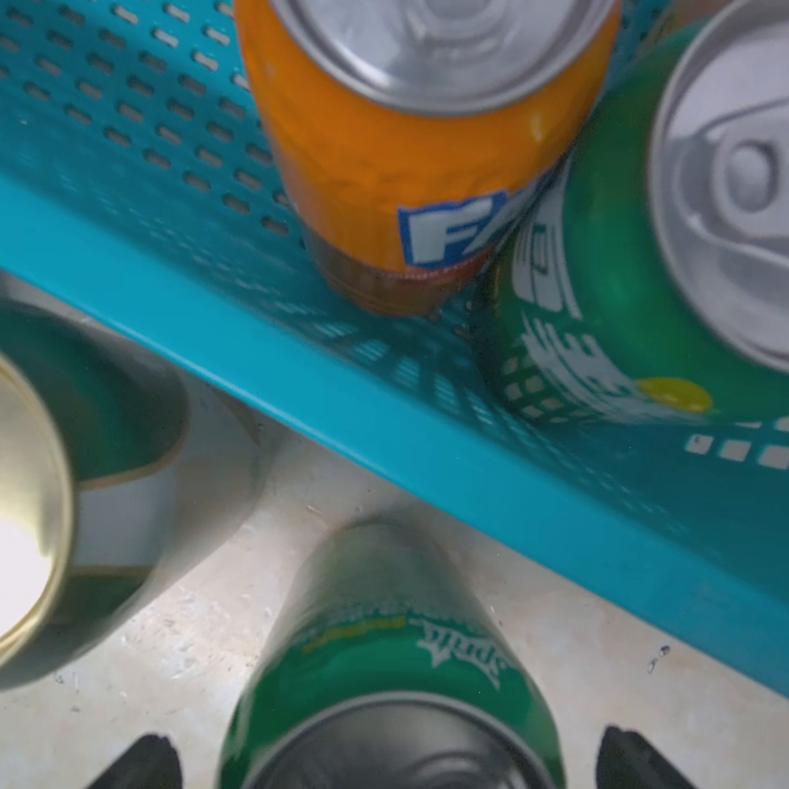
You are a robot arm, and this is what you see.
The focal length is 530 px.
How far do I shift left or right to line up with the plain green can at (400, 757)?
Answer:
0.1 cm to the right
How far do I shift left or right to line up with the silver-lidded green can at (669, 265)?
Answer:
3.9 cm to the right
Report the silver-lidded green can at (669, 265)'s offset above or below the gripper's aim line in the tool frame.
Answer:
7.5 cm up
